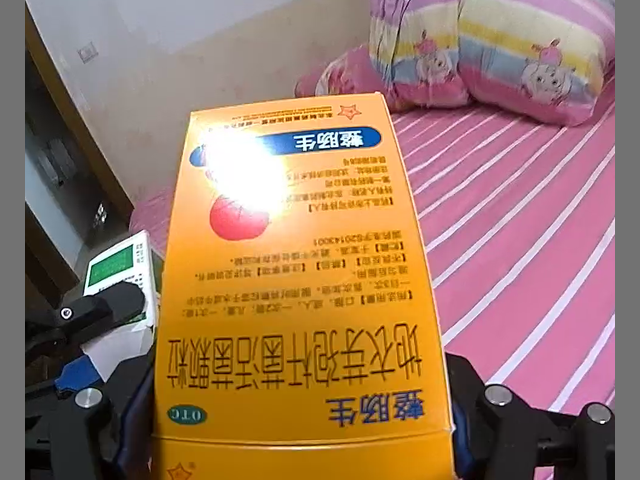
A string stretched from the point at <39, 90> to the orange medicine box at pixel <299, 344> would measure 514 centimetres.
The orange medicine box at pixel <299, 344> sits 8 centimetres from the camera.
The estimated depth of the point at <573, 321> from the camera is 31 centimetres.
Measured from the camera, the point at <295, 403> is 8 centimetres away.
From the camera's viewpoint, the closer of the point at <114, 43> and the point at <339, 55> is the point at <114, 43>.
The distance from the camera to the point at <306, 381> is 8 centimetres.
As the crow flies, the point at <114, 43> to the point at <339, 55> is 124 centimetres.
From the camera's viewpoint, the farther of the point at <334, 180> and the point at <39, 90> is the point at <39, 90>.
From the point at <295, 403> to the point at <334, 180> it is 6 centimetres.
